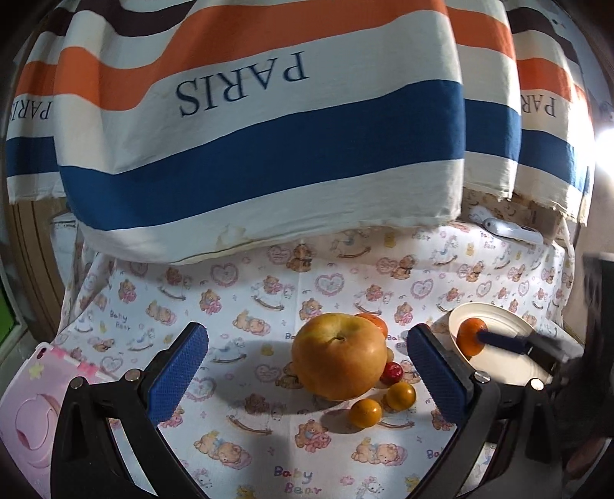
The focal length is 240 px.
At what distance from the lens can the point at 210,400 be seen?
17.9 cm

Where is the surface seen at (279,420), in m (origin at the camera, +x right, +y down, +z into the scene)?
(-0.023, 0.144, 0.170)

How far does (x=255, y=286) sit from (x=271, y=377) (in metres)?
0.113

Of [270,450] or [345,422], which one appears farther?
[345,422]

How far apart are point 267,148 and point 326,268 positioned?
0.506 ft

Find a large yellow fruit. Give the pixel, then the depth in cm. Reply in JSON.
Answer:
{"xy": [340, 361], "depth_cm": 16.1}

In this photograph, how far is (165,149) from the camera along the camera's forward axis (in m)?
0.172

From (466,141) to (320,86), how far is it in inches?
6.62

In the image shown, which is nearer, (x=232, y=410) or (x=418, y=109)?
(x=418, y=109)

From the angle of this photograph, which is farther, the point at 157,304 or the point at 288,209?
the point at 157,304

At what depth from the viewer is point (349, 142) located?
0.564 feet

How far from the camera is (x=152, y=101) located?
0.143m

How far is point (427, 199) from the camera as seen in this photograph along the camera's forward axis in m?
0.149

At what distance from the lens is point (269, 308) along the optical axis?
0.289m

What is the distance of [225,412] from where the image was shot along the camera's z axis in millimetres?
169

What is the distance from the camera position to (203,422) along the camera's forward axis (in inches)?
6.09

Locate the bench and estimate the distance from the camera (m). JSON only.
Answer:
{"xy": [268, 292], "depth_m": 0.287}

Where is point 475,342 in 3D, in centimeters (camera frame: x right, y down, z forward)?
(20.2, 10.3, 21.4)

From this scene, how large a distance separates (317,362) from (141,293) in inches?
10.10
